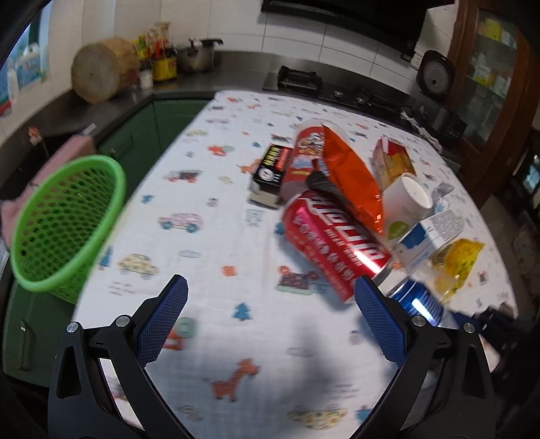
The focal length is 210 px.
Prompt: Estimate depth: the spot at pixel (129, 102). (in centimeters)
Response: The spot at pixel (129, 102) sits about 54.3 centimeters away.

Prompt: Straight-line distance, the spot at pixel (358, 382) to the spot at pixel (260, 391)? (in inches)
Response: Best guess: 3.6 inches.

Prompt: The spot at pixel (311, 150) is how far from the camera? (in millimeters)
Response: Maybe 250 millimeters.

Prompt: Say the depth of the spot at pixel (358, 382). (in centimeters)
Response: Approximately 13.8 centimeters.

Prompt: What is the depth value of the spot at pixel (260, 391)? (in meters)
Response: Maybe 0.130 meters.

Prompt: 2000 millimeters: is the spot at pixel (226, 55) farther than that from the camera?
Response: no

